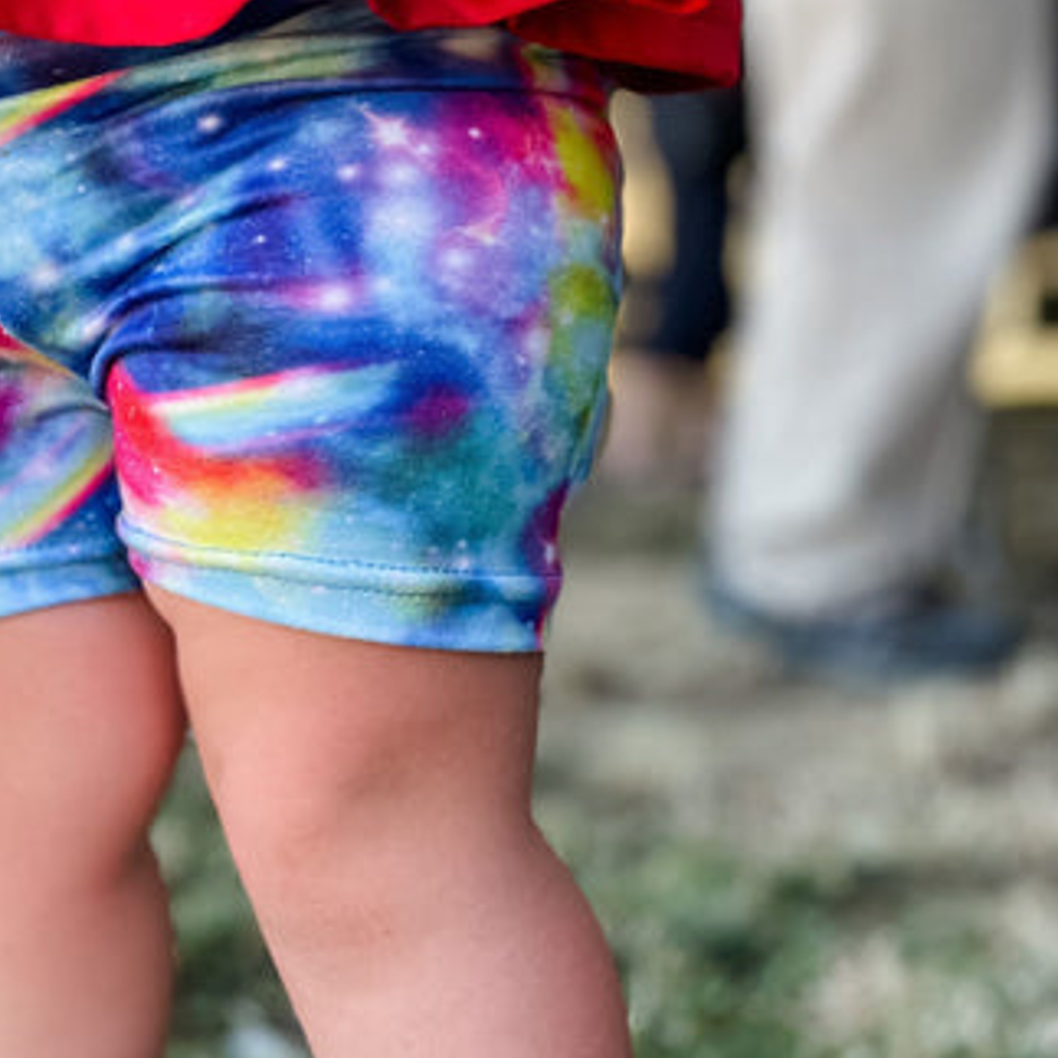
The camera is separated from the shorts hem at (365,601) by 71.1 centimetres.
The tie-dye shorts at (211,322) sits 71.0 centimetres from the camera.
